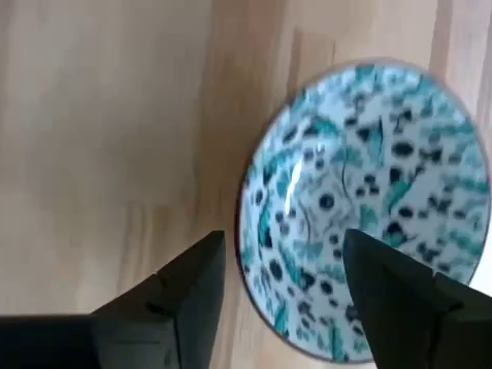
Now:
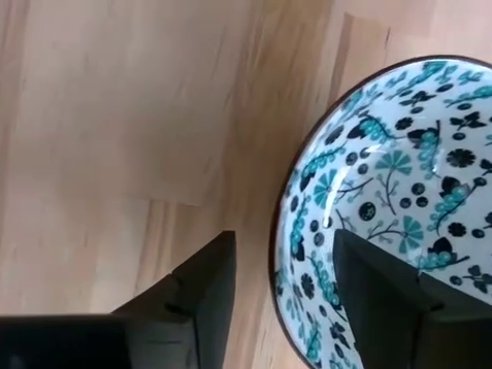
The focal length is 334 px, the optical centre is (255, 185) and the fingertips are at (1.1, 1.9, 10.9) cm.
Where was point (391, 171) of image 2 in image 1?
[344, 165]
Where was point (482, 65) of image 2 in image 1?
[409, 68]
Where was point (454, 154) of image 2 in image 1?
[396, 146]
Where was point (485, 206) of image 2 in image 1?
[426, 190]
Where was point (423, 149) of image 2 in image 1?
[370, 144]
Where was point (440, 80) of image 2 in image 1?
[373, 83]
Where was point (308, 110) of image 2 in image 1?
[268, 115]
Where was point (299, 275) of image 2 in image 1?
[267, 261]
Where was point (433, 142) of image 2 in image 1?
[378, 137]
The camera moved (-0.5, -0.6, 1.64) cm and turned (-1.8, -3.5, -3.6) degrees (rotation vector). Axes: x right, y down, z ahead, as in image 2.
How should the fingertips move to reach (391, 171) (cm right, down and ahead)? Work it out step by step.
In image 1: (344, 165)
Lens distortion: small
Without the rotation = (344, 165) rotated by (1.8, 3.5, 3.6) degrees = (368, 160)
Shift in x = 368 − 391 = -23 px
Pixels from centre = 368 − 255 = 113 px
Depth = (focal length × move right − pixels from centre × move ahead) / shift = (334 × (-0.5) − 113 × 1.64) / (-23) = (-167 − 185.32) / (-23) = -352.32 / (-23) = 15.3 cm
Right of the camera = (x − centre x) × depth / focal length = (391 − 255) × 15.3 / 334 = 6.2 cm
Down from the camera = (y − centre y) × depth / focal length = (171 − 185) × 15.3 / 334 = -0.6 cm
Offset = (right, down, depth) − fingertips = (6.2, -0.6, 15.3) − (1.1, 1.9, 10.9) = (5.1, -2.5, 4.4) cm
If I closed now, would that point be between the fingertips? no
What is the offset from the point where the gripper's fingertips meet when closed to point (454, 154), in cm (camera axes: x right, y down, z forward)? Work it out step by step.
In image 1: (396, 146)
Lens distortion: small
Without the rotation = (396, 146) rotated by (1.8, 3.5, 3.6) degrees = (424, 144)
Shift in x = 424 − 454 = -30 px
Pixels from centre = 424 − 255 = 169 px
Depth = (focal length × move right − pixels from centre × move ahead) / shift = (334 × (-0.5) − 169 × 1.64) / (-30) = (-167 − 277.16) / (-30) = -444.16 / (-30) = 14.8 cm
Right of the camera = (x − centre x) × depth / focal length = (454 − 255) × 14.8 / 334 = 8.8 cm
Down from the camera = (y − centre y) × depth / focal length = (154 − 185) × 14.8 / 334 = -1.4 cm
Offset = (right, down, depth) − fingertips = (8.8, -1.4, 14.8) − (1.1, 1.9, 10.9) = (7.7, -3.3, 3.9) cm
If I closed now, would that point be between the fingertips? no
